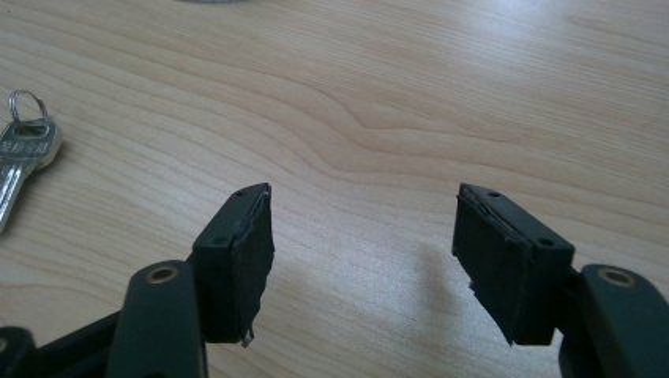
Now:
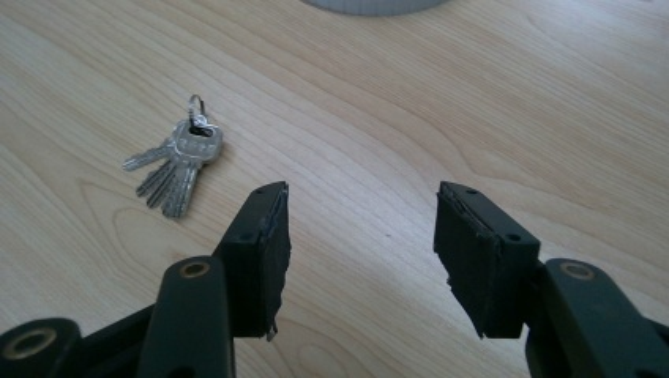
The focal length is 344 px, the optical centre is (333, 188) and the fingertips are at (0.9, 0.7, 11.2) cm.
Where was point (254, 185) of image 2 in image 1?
[105, 184]
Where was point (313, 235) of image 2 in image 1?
[175, 228]
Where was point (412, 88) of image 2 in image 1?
[287, 57]
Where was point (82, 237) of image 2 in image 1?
out of view
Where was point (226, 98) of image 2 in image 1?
[77, 98]
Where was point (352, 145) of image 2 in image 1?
[222, 122]
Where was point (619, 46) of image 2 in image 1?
out of view
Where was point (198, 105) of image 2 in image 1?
[34, 106]
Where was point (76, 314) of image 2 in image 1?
out of view
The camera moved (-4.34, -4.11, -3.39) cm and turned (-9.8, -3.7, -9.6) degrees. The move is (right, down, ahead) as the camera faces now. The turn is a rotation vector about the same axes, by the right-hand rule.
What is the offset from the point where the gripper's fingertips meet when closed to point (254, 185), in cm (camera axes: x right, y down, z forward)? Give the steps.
Same point in image 1: (105, 184)
Lens distortion: small
Corrected for the turn = (105, 184) rotated by (9.8, 3.7, 9.6) degrees = (139, 90)
Shift in x = 139 - 254 = -115 px
Pixels from centre = 139 - 333 = -194 px
Depth = (focal length · move right - pixels from centre · move ahead) / shift = (344 · (-4.34) - (-194) · (-3.39)) / (-115) = (-1492.96 - 657.66) / (-115) = -2150.62 / (-115) = 18.7 cm
Right of the camera = (x - centre x) · depth / focal length = (254 - 333) · 18.7 / 344 = -4.3 cm
Down from the camera = (y - centre y) · depth / focal length = (185 - 188) · 18.7 / 344 = -0.2 cm
Offset = (right, down, depth) - fingertips = (-4.3, -0.2, 18.7) - (0.9, 0.7, 11.2) = (-5.2, -0.9, 7.5) cm
If I closed now, would that point be between the fingertips? no
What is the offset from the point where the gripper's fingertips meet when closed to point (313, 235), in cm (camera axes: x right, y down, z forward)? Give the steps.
Same point in image 1: (175, 228)
Lens distortion: small
Corrected for the turn = (175, 228) rotated by (9.8, 3.7, 9.6) degrees = (201, 145)
Shift in x = 201 - 313 = -112 px
Pixels from centre = 201 - 333 = -132 px
Depth = (focal length · move right - pixels from centre · move ahead) / shift = (344 · (-4.34) - (-132) · (-3.39)) / (-112) = (-1492.96 - 447.48) / (-112) = -1940.44 / (-112) = 17.3 cm
Right of the camera = (x - centre x) · depth / focal length = (313 - 333) · 17.3 / 344 = -1.0 cm
Down from the camera = (y - centre y) · depth / focal length = (235 - 188) · 17.3 / 344 = 2.4 cm
Offset = (right, down, depth) - fingertips = (-1.0, 2.4, 17.3) - (0.9, 0.7, 11.2) = (-1.9, 1.7, 6.1) cm
If I closed now, would that point be between the fingertips? no
